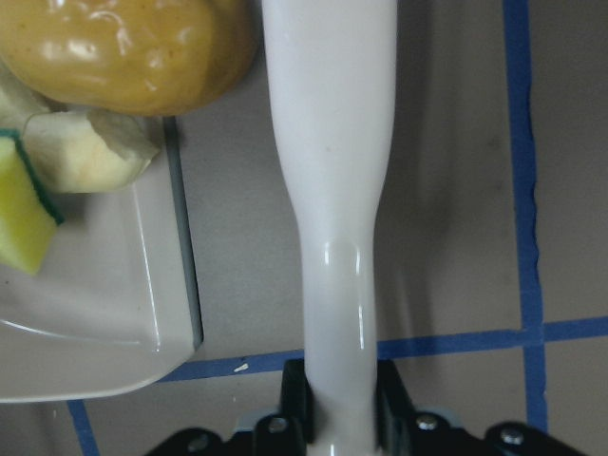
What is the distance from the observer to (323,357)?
138 millimetres

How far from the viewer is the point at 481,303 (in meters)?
0.207

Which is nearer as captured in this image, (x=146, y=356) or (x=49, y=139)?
(x=49, y=139)

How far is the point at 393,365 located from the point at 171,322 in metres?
0.121

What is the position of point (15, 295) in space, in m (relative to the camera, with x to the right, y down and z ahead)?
(-0.150, 0.034, 0.228)

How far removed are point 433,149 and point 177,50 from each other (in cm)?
11.2

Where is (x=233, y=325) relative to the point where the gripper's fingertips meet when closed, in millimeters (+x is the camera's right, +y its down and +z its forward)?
(-48, -10, 62)

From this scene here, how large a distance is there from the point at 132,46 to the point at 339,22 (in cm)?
6.7

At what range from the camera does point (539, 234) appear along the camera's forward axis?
0.646ft

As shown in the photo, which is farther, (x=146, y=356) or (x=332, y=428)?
(x=146, y=356)

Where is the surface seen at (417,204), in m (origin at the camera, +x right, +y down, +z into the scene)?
(0.051, -0.011, 0.199)

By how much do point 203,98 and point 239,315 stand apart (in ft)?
0.356

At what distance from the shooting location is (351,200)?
0.134 meters

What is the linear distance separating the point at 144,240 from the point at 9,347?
0.299 feet

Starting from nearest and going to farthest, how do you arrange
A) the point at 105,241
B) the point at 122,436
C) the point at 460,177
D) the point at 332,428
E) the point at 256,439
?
the point at 256,439
the point at 332,428
the point at 460,177
the point at 105,241
the point at 122,436

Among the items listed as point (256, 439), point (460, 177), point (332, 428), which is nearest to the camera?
point (256, 439)

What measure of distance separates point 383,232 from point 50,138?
0.144m

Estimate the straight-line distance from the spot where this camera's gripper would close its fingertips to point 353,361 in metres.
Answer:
0.029

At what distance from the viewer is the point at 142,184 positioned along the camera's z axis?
0.208 meters

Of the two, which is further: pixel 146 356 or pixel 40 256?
pixel 146 356

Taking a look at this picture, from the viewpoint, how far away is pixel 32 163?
17.4 cm

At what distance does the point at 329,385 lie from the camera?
0.451 ft

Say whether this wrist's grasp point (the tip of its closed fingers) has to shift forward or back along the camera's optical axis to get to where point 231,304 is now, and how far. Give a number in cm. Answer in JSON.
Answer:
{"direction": "forward", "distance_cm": 5.9}

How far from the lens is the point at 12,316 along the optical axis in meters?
0.231

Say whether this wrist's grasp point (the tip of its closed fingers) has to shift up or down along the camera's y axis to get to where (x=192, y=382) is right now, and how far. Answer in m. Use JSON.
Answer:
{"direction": "down", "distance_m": 0.023}

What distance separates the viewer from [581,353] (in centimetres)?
20.8

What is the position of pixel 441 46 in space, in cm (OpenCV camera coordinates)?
(5.6, -7.6, 18.2)
